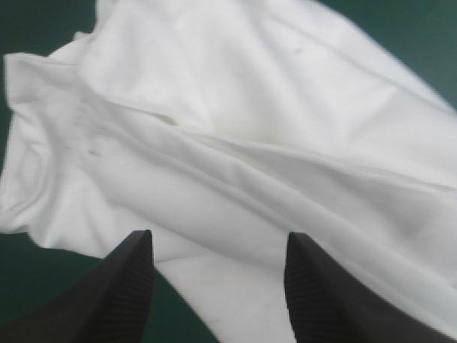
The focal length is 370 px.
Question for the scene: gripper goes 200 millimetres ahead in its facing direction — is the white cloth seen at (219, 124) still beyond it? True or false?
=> false
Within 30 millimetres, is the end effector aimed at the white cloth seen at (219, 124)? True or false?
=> true
